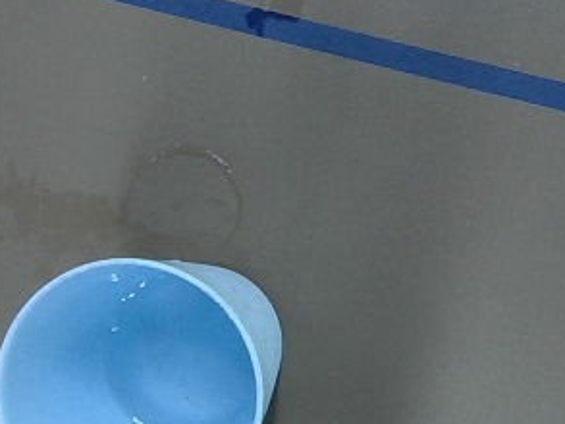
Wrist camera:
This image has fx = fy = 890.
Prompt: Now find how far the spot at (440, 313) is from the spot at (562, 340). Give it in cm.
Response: My estimate is 4.5 cm.

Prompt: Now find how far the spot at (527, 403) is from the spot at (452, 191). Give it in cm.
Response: My estimate is 8.3 cm.

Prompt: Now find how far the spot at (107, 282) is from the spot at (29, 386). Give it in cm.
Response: My estimate is 4.0 cm.

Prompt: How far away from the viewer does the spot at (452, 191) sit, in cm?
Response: 32.2 cm, roughly.

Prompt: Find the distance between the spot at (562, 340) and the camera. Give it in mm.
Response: The spot at (562, 340) sits about 317 mm away.

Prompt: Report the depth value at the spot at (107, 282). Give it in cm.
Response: It's about 30.2 cm away.

